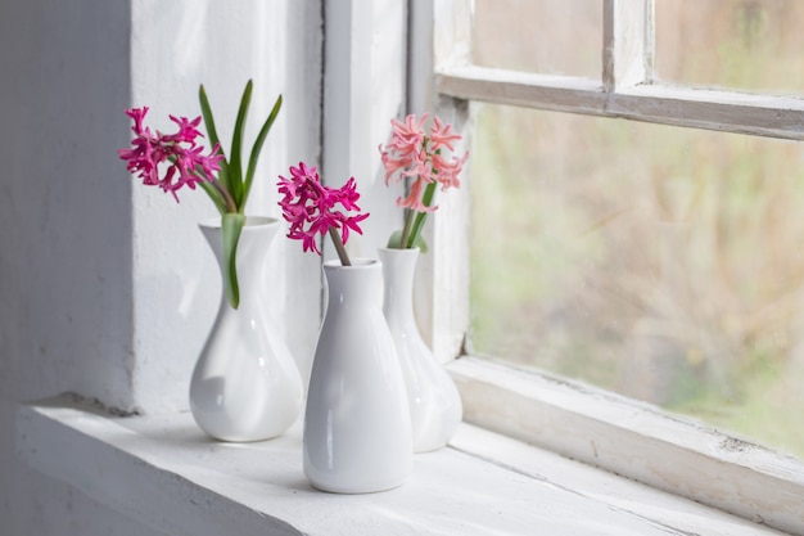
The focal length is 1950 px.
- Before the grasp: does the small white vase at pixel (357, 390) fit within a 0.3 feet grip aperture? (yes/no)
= Yes
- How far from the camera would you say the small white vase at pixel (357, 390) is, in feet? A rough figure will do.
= 5
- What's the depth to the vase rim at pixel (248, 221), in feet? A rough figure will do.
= 5
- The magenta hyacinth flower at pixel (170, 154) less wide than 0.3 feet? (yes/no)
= Yes
